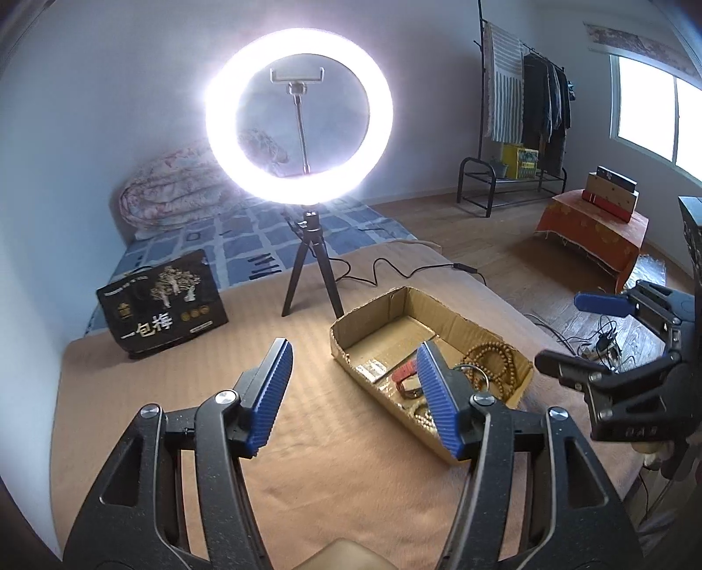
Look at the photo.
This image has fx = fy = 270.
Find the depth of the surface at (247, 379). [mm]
Roughly 89 mm.
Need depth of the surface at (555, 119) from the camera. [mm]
It's about 1430 mm away.
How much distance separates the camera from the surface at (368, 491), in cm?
That's 23.5 cm.
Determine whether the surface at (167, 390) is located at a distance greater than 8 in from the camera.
Yep
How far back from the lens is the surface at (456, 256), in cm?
It's 128.0 cm away.
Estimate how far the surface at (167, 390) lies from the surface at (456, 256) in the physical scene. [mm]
Close to 1282 mm.
